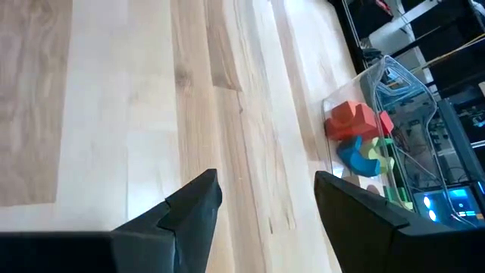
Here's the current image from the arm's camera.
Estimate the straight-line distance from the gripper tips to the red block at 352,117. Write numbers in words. Eleven inches.
